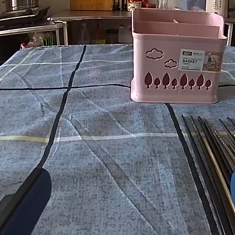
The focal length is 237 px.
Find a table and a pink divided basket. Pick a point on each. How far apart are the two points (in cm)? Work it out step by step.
Table: at (66, 147), depth ≈ 26.3 cm
Pink divided basket: at (176, 59), depth ≈ 34.9 cm
Offset across the image ≈ 18.4 cm
Depth offset = 34.9 − 26.3 = 8.6 cm
Total distance = √(offset across the image² + depth offset²) = √(18.4² + 8.6²) = 20.3 cm
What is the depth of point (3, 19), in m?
1.150
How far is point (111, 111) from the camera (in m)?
0.334
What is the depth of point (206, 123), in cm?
31.9
